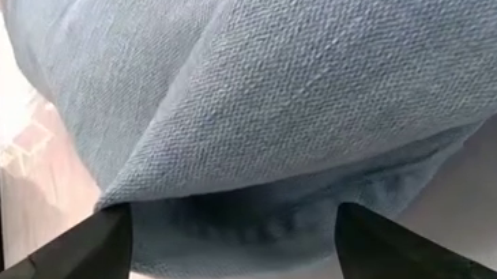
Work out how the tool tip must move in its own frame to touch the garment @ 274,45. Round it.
0in to the right, 2in up, 1in back
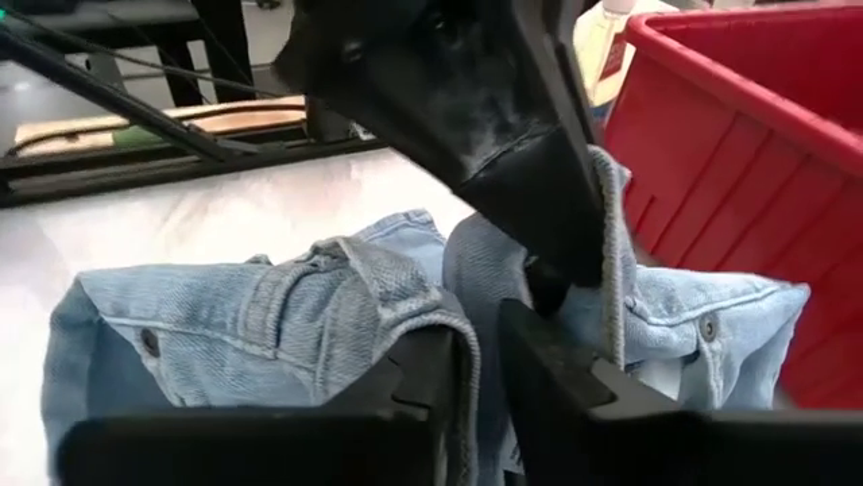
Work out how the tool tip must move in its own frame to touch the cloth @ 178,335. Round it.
3in to the left, 0in down, 0in forward
